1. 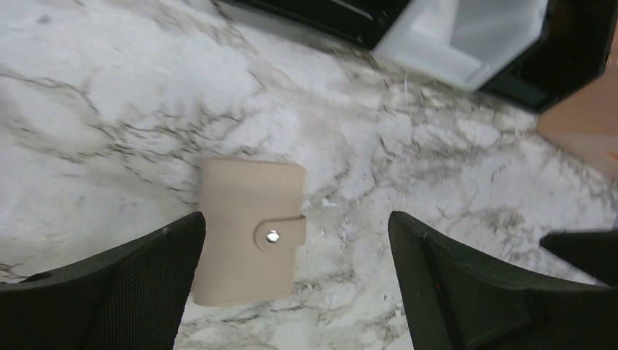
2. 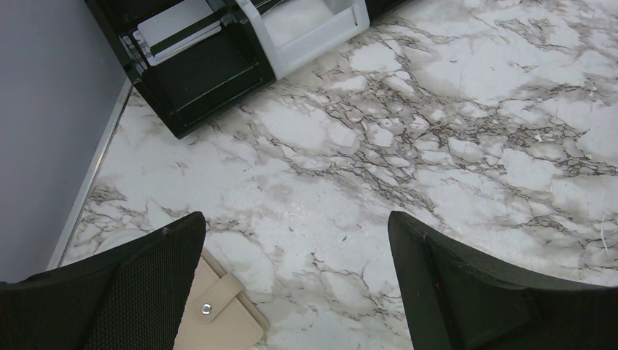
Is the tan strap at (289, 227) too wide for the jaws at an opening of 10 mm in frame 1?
Yes.
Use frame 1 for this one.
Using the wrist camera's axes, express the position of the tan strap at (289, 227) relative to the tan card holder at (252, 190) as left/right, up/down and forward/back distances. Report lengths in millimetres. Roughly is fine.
27 to the right, 29 down, 9 forward
